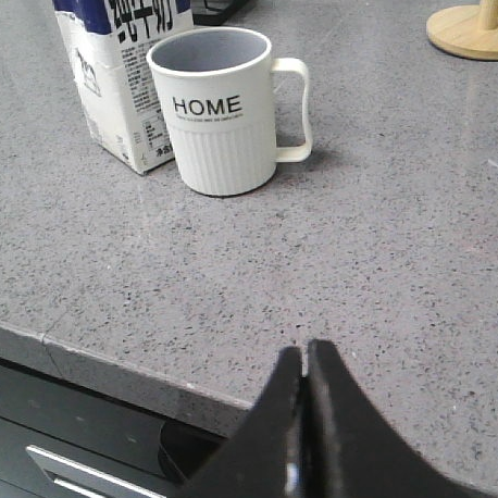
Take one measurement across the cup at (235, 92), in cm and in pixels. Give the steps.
Actual span ≈ 11.6 cm
Edges: (216, 27), (262, 184)
Span in pixels = sqrt((262 - 216)^2 + (184 - 27)^2) = 164 px
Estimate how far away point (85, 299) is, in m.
0.322
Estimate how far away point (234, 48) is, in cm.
38.9
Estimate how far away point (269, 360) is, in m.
0.282
